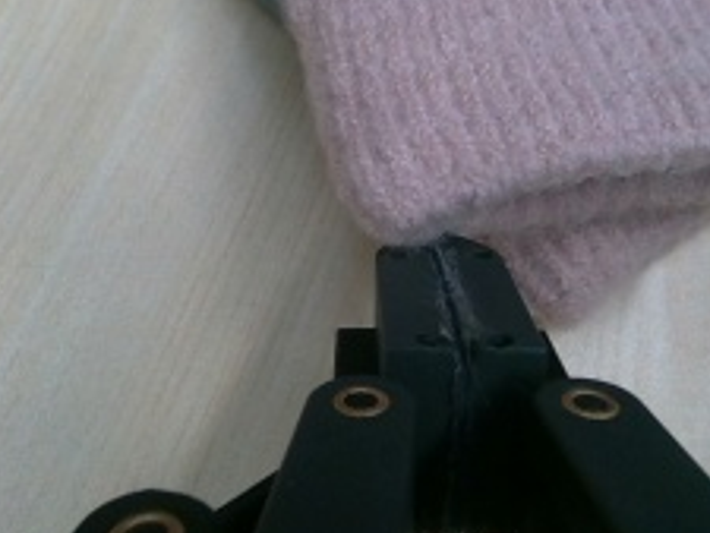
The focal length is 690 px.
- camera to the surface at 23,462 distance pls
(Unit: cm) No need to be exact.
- That's 11 centimeters.
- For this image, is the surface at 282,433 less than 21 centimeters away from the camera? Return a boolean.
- true
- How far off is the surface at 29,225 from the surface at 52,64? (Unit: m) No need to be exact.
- The distance is about 0.03 meters.
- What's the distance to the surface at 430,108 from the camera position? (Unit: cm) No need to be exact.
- The camera is 10 centimeters from the surface at 430,108.
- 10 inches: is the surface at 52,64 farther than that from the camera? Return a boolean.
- false
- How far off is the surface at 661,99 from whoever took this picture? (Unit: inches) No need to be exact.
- 4 inches, roughly.
